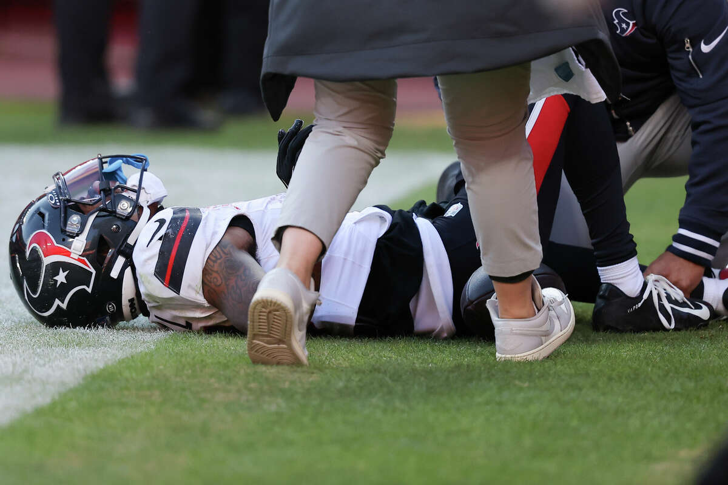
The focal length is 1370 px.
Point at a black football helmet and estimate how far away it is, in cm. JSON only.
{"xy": [80, 245], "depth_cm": 264.8}
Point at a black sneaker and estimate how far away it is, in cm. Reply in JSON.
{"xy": [648, 309], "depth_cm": 274.2}
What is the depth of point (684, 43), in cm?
280.8
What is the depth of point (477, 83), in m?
2.19
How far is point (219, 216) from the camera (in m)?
2.63
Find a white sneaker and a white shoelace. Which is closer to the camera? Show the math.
White sneaker: at (279, 319), depth ≈ 216.0 cm
White shoelace: at (662, 296), depth ≈ 275.5 cm
Comparison: 216.0 < 275.5
Answer: white sneaker
